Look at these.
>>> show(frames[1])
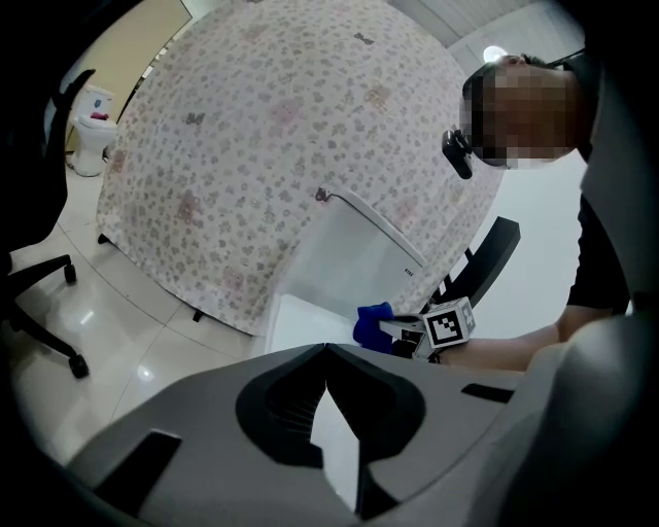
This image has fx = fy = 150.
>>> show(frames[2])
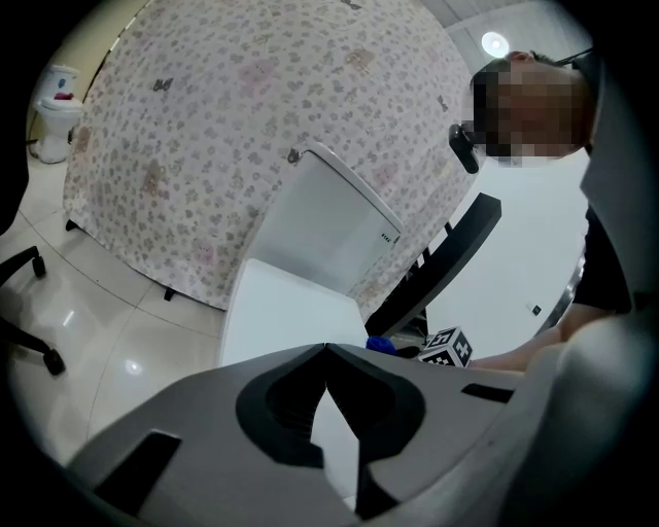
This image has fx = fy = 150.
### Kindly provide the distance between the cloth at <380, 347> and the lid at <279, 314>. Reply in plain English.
~9.9 inches

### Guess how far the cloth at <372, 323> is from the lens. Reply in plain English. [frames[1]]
Looks like 14.0 inches.

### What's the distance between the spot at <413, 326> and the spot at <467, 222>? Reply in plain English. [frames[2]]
Best guess: 60.1 inches.

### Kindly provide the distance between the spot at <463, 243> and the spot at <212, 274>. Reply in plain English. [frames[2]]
Around 48.9 inches, point to point.

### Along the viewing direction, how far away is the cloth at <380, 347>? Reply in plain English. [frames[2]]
It's about 13.4 inches away.

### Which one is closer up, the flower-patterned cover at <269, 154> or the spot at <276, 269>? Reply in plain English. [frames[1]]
Going with the flower-patterned cover at <269, 154>.

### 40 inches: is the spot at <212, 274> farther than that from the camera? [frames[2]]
no

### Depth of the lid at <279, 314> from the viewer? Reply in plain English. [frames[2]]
Roughly 10.8 inches from the viewpoint.

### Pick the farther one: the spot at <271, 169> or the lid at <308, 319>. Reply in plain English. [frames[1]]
The spot at <271, 169>, by depth.

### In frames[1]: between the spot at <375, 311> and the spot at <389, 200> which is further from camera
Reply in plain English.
That would be the spot at <389, 200>.

